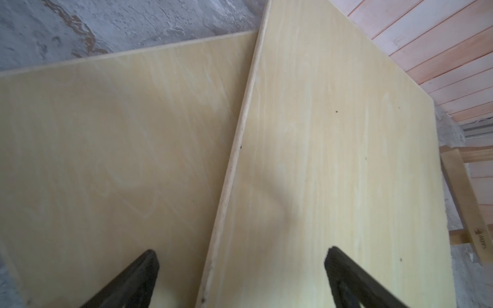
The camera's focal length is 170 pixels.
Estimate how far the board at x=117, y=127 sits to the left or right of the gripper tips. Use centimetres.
Left by 7.3 centimetres

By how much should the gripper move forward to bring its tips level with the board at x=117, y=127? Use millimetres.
34 millimetres

